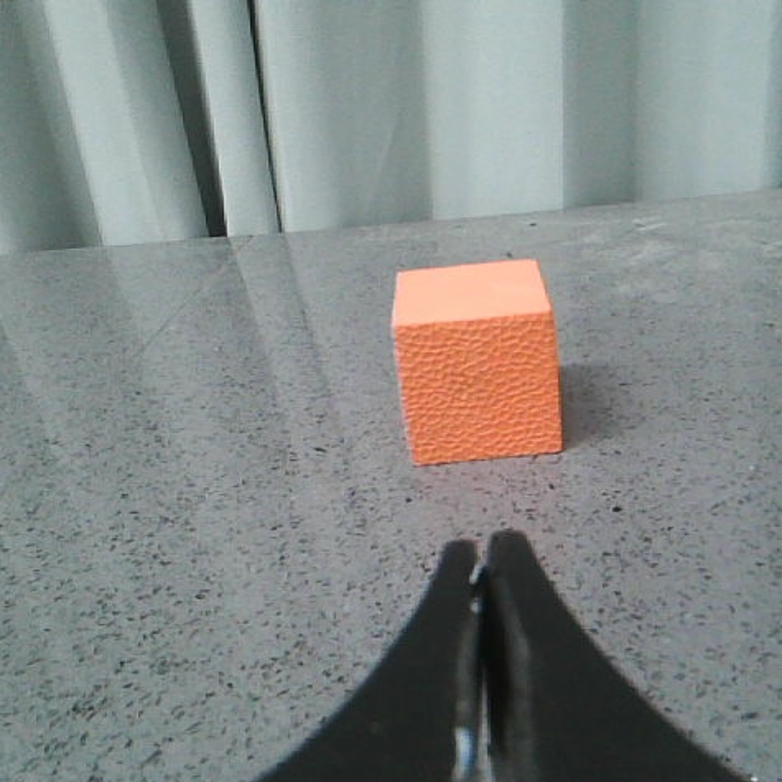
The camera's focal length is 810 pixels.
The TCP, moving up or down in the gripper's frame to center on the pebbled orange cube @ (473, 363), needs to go 2.9 cm down.
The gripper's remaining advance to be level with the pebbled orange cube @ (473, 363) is 18.1 cm.
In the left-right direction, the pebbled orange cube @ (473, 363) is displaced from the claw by 0.7 cm to the left.
